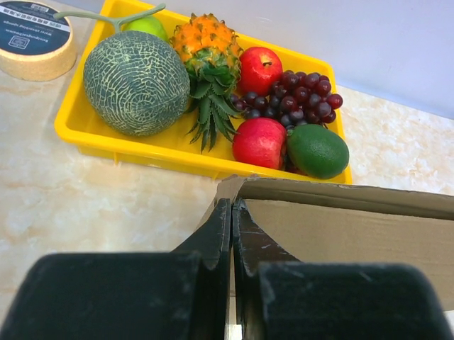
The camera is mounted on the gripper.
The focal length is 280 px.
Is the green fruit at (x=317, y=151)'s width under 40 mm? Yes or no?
no
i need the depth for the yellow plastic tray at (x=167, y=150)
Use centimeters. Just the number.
31.2
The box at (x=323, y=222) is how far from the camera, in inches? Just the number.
8.1
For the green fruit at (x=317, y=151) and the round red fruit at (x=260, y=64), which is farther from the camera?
round red fruit
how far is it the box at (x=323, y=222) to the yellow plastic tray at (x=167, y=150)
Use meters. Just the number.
0.187
